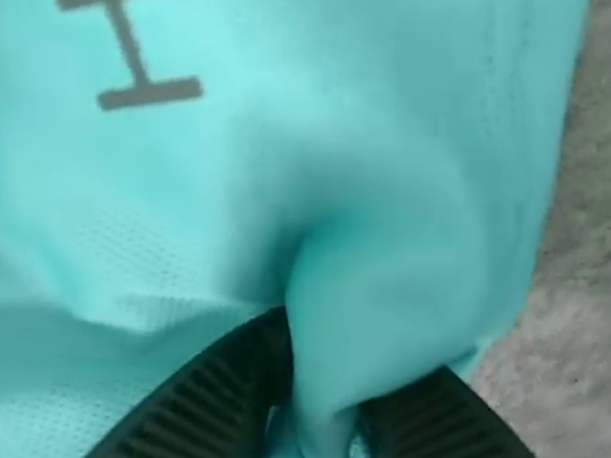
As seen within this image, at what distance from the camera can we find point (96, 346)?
0.130 m

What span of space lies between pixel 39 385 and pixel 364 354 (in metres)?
0.070

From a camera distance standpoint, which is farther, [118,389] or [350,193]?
[118,389]

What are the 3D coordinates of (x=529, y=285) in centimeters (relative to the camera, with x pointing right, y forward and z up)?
(4.3, 11.5, -1.1)

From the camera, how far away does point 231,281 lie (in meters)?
0.119

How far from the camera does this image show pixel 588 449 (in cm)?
13.1

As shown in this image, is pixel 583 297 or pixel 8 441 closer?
pixel 583 297

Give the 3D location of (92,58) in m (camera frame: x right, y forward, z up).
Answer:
(-0.034, 0.102, 0.027)

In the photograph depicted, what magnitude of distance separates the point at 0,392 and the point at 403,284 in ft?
0.288

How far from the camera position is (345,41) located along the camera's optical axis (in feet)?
0.299

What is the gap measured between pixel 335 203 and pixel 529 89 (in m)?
0.036

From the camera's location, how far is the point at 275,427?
4.63 inches

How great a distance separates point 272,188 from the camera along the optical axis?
10.6 centimetres

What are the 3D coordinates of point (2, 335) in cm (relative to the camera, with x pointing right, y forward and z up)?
(-6.1, 13.1, -2.2)

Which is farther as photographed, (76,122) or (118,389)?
(118,389)

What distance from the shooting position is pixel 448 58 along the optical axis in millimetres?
91

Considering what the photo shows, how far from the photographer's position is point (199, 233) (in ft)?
0.373

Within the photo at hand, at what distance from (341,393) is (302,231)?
0.096 feet

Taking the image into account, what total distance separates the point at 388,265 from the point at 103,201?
0.053m

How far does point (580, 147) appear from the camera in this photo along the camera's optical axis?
0.332 ft
